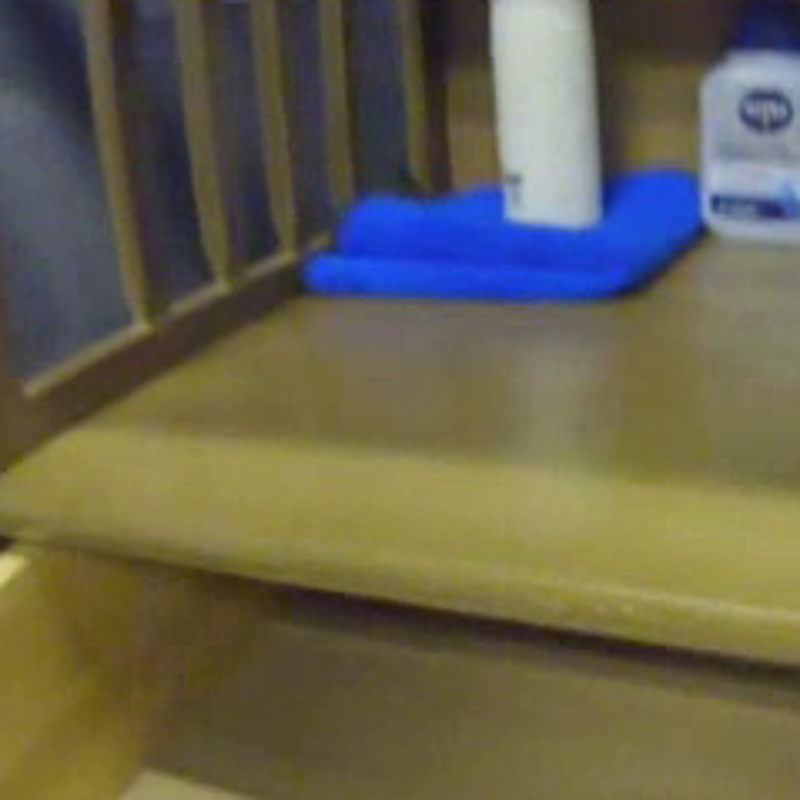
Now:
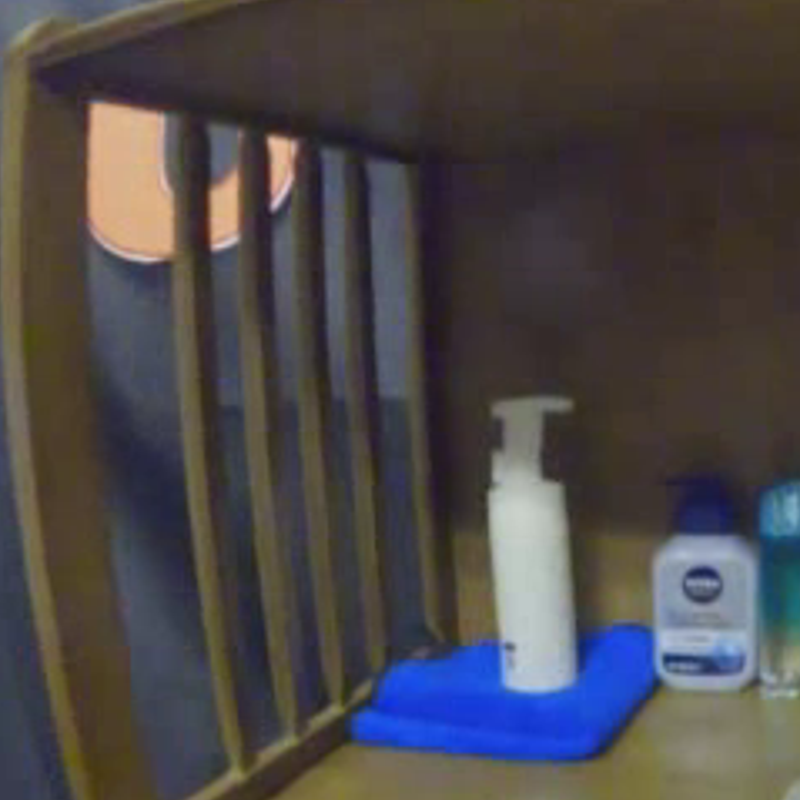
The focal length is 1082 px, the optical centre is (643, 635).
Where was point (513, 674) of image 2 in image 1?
[518, 209]
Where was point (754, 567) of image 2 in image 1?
out of view
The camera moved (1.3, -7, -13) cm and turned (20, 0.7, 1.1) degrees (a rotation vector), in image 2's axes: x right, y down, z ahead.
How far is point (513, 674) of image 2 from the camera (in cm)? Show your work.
Match in image 1: (518, 209)
Lens distortion: too large to triangulate
Estimated depth ≈ 60.6 cm
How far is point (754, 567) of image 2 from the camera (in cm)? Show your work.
Match in image 1: out of view, so can't triangulate
Estimated depth ≈ 60.8 cm
